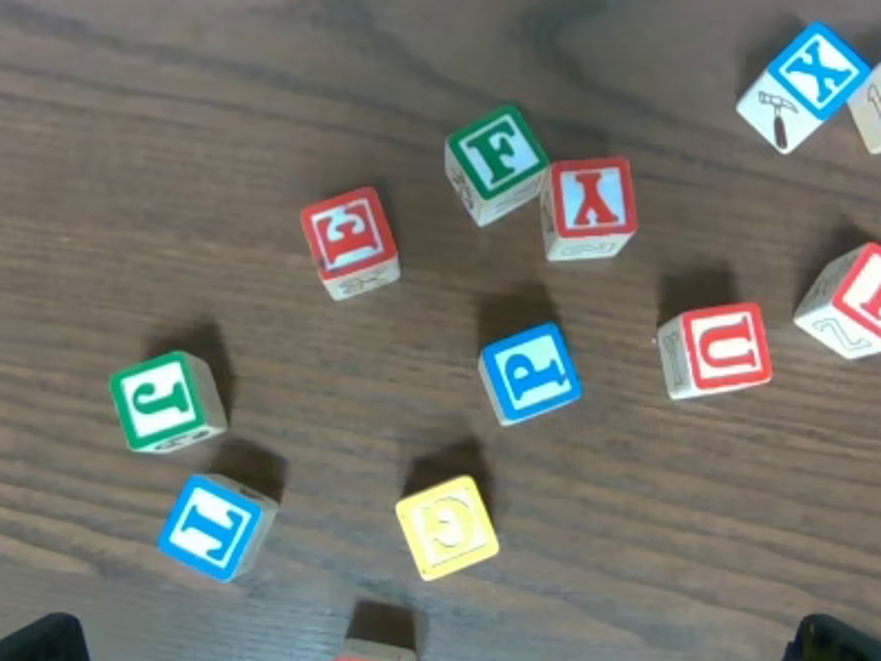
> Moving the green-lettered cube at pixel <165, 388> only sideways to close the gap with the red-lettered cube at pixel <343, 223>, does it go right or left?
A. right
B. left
A.
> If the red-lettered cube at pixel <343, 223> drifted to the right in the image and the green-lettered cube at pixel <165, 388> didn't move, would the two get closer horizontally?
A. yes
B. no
B.
